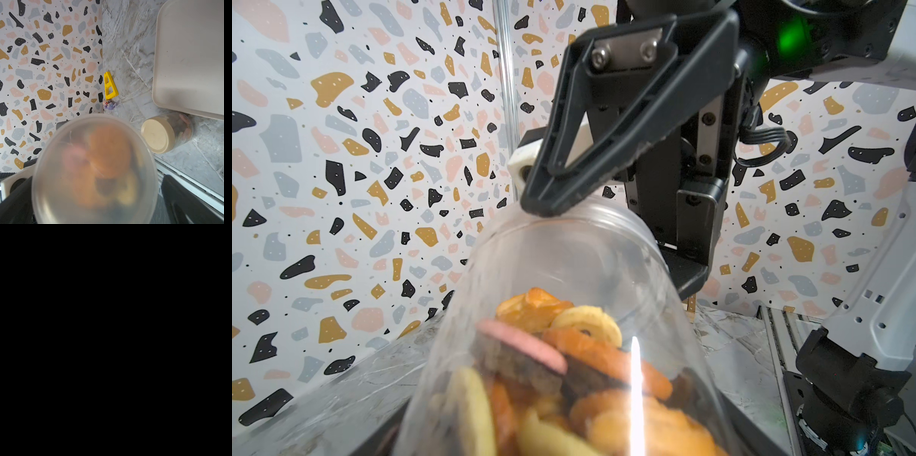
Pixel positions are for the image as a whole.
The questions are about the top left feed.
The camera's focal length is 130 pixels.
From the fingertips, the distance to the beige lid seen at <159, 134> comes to 24.1 cm.
